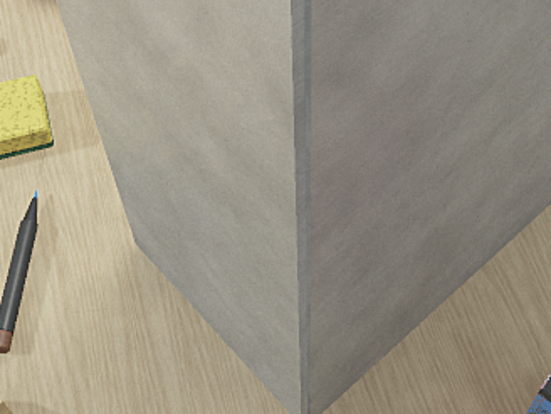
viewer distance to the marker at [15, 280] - 0.756m
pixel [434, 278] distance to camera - 0.676m
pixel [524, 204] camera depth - 0.724m
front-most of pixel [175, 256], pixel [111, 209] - Pixel [175, 256]
